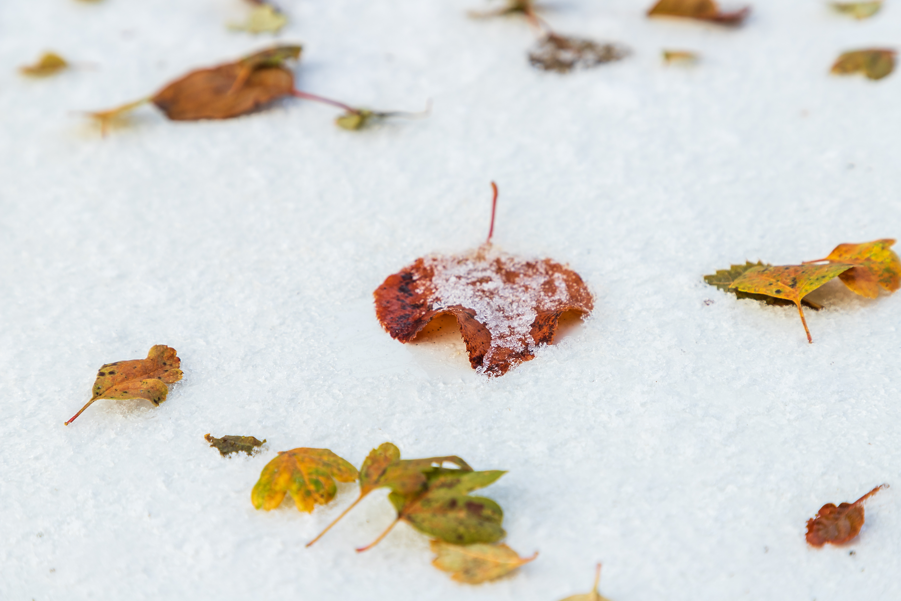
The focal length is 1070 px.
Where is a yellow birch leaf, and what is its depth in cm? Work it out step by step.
Pixel: (788, 281)
Opposite edges: (729, 286), (853, 265)
Span in pixels = √((853 − 729)² + (286 − 265)²) = 126 px
Physical span ≈ 2.9 cm
Depth = focal length × physical span / span in pixels = 1070 × 2.9 / 126 = 24.6 cm
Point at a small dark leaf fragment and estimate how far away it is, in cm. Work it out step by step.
Pixel: (572, 53)
Opposite edges: (529, 54), (628, 53)
Span in pixels = √((628 − 529)² + (54 − 53)²) = 99 px
Physical span ≈ 3.1 cm
Depth = focal length × physical span / span in pixels = 1070 × 3.1 / 99 = 33.5 cm
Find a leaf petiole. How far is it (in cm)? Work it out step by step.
Pixel: (336, 520)
Opposite edges: (307, 546), (365, 494)
Span in pixels = √((365 − 307)² + (546 − 494)²) = 78 px
Physical span ≈ 1.5 cm
Depth = focal length × physical span / span in pixels = 1070 × 1.5 / 78 = 20.6 cm
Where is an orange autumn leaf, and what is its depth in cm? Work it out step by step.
Pixel: (483, 302)
Opposite edges: (375, 299), (593, 306)
Span in pixels = √((593 − 375)² + (306 − 299)²) = 218 px
Physical span ≈ 5.2 cm
Depth = focal length × physical span / span in pixels = 1070 × 5.2 / 218 = 25.5 cm
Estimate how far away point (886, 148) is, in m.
0.295
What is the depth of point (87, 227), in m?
0.284
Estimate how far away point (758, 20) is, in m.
0.349
